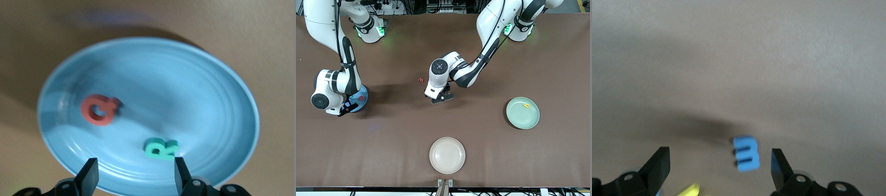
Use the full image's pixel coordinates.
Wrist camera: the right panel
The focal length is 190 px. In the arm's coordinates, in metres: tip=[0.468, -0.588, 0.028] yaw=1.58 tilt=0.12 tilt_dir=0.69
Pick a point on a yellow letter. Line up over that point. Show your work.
Yellow letter: at (692, 194)
Where the gripper would land: (720, 139)
Error right in the picture: about -0.032 m
Error up in the picture: about -0.060 m
Picture right, in the arm's axes = (cos(yaw), sin(yaw)) = (cos(1.58), sin(1.58)) = (-0.009, 1.000)
Picture up, in the arm's axes = (-sin(yaw), cos(yaw)) = (-1.000, -0.009)
Move = error right * picture right + error up * picture up = -0.032 * (-0.009, 1.000) + (-0.060) * (-1.000, -0.009) = (0.060, -0.031) m
Goal = tip + move = (0.468, -0.588) + (0.060, -0.031) = (0.528, -0.619) m
Length of the move = sqrt(0.060^2 + (-0.031)^2) = 0.068 m
Lined up already (within 0.02 m)? 0.068 >= 0.02, so no
